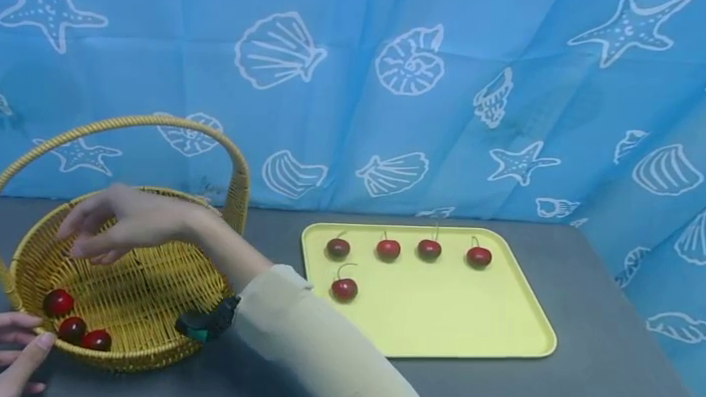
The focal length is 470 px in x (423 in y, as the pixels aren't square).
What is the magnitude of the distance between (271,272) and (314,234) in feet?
0.968

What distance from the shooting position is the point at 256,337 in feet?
1.291

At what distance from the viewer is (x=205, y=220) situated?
408 mm

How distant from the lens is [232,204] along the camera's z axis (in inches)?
20.68

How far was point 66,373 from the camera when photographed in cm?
45.7

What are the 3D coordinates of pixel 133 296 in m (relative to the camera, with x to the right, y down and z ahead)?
(-0.268, 0.135, 0.537)

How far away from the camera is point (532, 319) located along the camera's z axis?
25.46 inches

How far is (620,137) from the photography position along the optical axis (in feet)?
2.267

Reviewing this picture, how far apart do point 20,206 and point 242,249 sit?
0.469 m

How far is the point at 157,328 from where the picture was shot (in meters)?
0.511

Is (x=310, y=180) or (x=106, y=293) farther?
(x=310, y=180)

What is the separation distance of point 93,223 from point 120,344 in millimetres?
156

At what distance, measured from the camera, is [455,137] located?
2.133 feet

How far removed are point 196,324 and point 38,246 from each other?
0.848 feet

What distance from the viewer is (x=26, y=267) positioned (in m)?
0.479

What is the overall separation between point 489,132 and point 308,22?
0.945ft

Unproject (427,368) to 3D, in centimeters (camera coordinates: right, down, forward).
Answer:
(8.6, 22.5, 58.1)

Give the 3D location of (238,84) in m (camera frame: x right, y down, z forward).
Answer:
(-0.132, -0.146, 0.536)

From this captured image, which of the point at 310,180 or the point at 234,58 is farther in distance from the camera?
the point at 310,180

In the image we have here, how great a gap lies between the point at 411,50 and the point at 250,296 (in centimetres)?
34.2
